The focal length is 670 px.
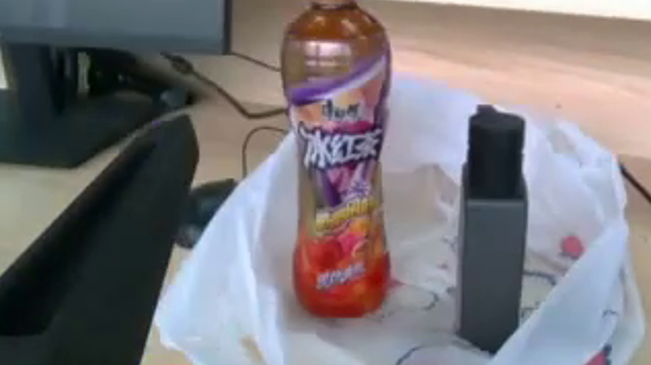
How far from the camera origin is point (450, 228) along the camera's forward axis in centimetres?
51.8

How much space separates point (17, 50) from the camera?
2.518 feet

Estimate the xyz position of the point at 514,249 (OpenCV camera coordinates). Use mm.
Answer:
(100, 36, 353)

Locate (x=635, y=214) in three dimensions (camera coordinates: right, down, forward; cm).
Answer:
(25.6, 2.7, 53.5)

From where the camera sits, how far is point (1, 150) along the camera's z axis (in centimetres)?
71.1

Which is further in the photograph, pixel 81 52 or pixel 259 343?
pixel 81 52

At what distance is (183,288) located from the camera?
1.218 ft

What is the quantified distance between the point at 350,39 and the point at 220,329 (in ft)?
0.540

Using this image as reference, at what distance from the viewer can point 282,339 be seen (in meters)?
0.358

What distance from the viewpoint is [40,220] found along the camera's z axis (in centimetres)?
58.7

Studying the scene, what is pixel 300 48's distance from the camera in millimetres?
364

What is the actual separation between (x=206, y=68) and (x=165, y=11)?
205mm

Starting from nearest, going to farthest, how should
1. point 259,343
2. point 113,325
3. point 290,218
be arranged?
point 113,325, point 259,343, point 290,218

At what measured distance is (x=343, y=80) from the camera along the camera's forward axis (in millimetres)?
362

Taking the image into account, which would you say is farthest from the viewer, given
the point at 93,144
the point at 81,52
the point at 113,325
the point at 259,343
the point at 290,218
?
the point at 81,52

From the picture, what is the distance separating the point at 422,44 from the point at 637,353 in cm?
41.2

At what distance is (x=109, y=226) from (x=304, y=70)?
278mm

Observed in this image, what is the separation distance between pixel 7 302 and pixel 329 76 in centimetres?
28.9

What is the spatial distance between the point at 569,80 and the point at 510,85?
0.198ft

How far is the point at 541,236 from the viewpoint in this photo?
0.484m

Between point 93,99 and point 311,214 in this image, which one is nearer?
point 311,214

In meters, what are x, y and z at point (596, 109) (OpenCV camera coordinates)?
(0.267, -0.071, 0.643)

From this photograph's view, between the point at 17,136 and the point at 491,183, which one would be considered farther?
the point at 17,136
